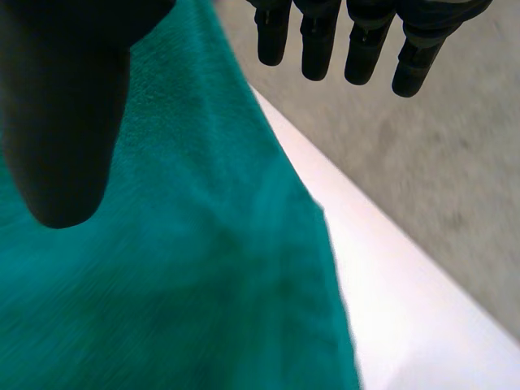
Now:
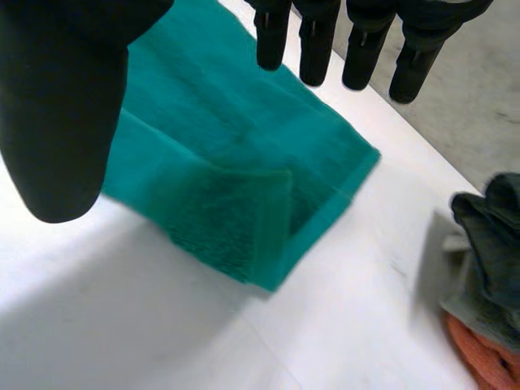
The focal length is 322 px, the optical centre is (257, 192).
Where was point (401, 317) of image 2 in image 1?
out of view
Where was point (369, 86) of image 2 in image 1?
[424, 256]
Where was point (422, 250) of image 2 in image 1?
out of view
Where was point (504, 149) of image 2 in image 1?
out of view
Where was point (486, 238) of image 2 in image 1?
out of view
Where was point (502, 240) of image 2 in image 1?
out of view
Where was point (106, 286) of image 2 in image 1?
out of view
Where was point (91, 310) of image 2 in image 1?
out of view
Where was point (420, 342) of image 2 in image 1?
out of view
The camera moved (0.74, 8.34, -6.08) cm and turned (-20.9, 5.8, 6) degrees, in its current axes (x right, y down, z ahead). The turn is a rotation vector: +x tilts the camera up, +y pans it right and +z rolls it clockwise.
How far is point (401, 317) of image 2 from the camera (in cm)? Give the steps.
Match in image 1: out of view, so can't triangulate
Depth ~ 25.5 cm
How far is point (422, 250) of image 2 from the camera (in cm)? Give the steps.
Match in image 1: out of view, so can't triangulate
Depth ~ 32.9 cm
